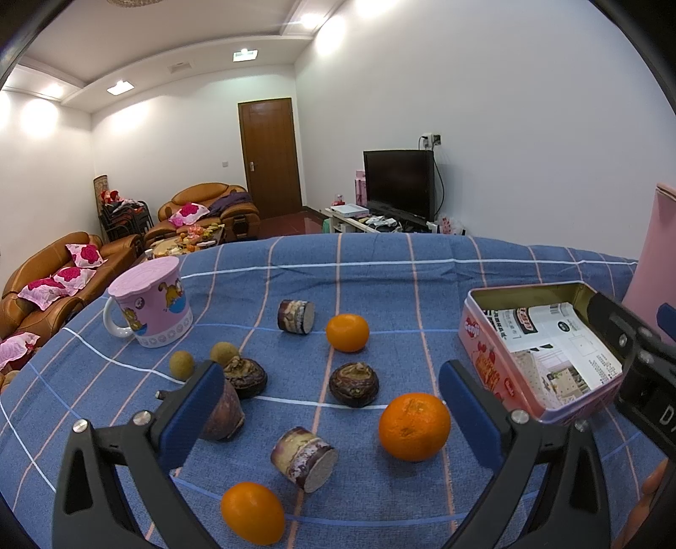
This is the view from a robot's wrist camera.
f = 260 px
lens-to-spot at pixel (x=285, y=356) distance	23.9 cm
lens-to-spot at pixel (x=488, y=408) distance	6.7 cm
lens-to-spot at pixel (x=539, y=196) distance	84.8 cm
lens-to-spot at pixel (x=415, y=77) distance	126.6 cm
